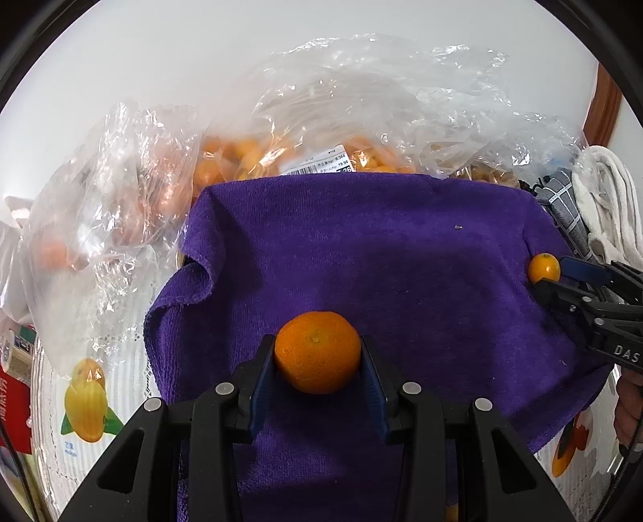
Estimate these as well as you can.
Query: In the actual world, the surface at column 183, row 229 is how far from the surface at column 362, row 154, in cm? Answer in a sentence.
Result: A string stretched from the surface at column 183, row 229 to the surface at column 362, row 154 would measure 14.7 centimeters.
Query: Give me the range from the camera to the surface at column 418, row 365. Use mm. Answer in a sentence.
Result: Along the camera's viewing axis, the surface at column 418, row 365 is 127 millimeters out.
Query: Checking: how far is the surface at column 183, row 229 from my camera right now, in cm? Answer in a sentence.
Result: From where the picture was taken, the surface at column 183, row 229 is about 14.1 centimeters away.
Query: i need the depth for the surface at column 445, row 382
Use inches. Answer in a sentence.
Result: The distance from the camera to the surface at column 445, row 382 is 4.8 inches.
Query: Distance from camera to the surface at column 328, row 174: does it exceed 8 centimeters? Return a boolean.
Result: true
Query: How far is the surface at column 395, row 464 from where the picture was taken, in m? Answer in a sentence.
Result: The camera is separated from the surface at column 395, row 464 by 0.096 meters.
